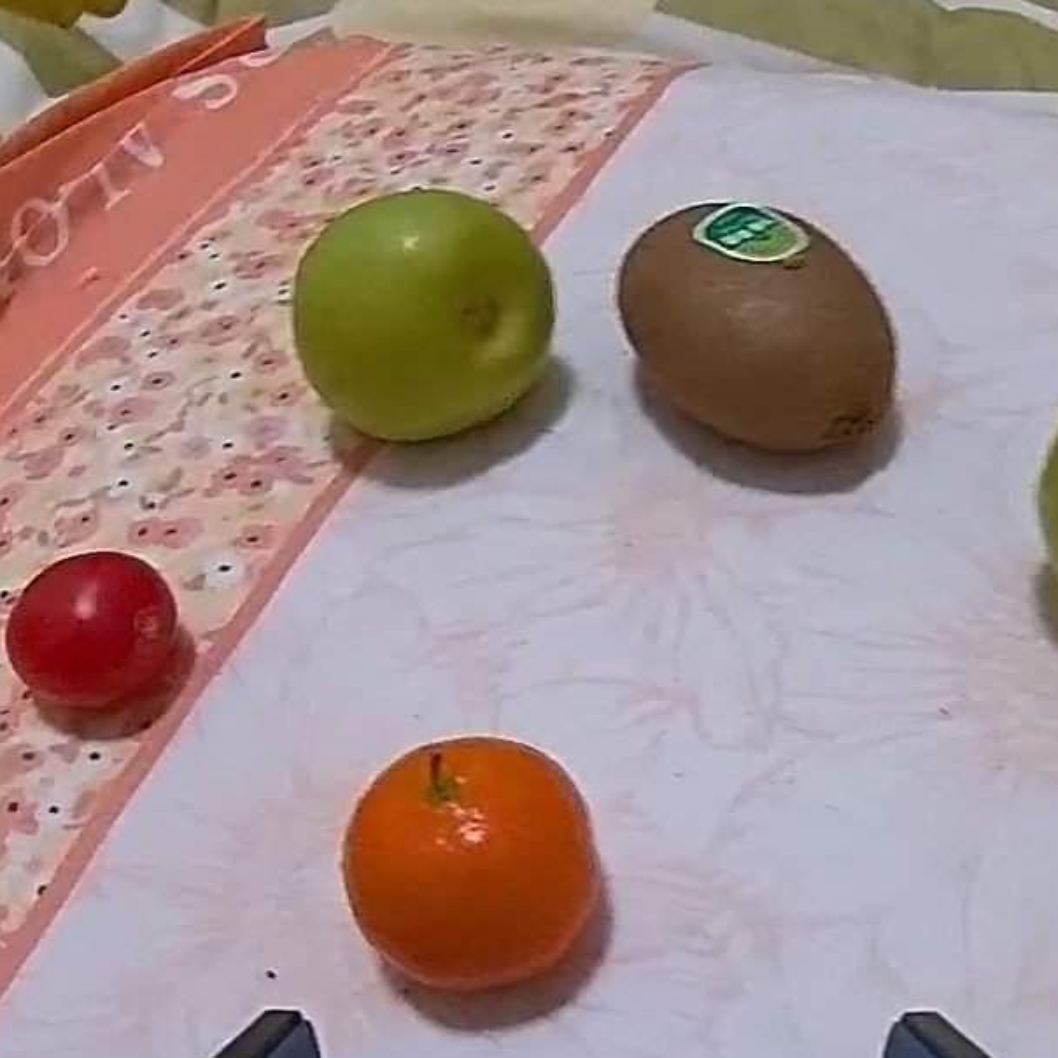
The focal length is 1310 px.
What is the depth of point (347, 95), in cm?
39.0
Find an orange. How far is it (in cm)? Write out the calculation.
Pixel: (465, 860)
Endpoints: (442, 741), (498, 992)
Span in pixels = sqrt((498 - 442)**2 + (992 - 741)**2) = 257 px
Real span ~ 3.7 cm
Distance from the camera = focal length * real span / span in pixels = 1310 * 3.7 / 257 = 18.9 cm
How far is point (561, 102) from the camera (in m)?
0.367
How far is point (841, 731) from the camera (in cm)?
21.6
